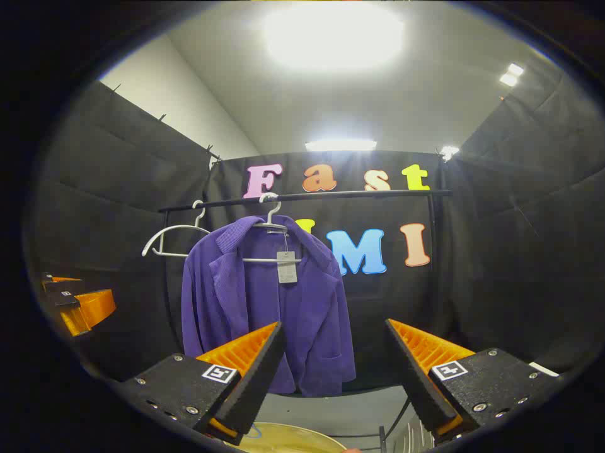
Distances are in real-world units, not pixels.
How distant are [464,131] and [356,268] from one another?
114.76 inches

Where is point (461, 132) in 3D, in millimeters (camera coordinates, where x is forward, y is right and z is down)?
(2004, 2284, -1656)

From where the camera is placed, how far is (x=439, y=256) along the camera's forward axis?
98.6cm

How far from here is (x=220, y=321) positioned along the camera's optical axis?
1.267ft

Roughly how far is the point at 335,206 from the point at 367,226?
0.242 metres

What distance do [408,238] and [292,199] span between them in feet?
2.907

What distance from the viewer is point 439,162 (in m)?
1.140

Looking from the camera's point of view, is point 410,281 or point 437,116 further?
point 437,116

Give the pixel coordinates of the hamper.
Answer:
(288, 438)

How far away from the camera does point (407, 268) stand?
3.459 feet

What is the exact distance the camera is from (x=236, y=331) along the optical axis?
1.197 feet

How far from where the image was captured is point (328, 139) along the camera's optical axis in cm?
289.7

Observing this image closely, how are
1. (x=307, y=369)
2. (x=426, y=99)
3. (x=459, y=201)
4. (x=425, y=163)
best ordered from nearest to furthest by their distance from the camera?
(x=307, y=369) → (x=459, y=201) → (x=425, y=163) → (x=426, y=99)

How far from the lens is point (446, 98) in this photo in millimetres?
1474

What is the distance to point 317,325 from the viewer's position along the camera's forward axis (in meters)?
0.471

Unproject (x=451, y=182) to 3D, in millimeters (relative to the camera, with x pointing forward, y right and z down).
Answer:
(975, 906, -326)

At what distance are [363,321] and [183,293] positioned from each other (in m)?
1.014

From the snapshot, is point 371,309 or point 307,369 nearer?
point 307,369
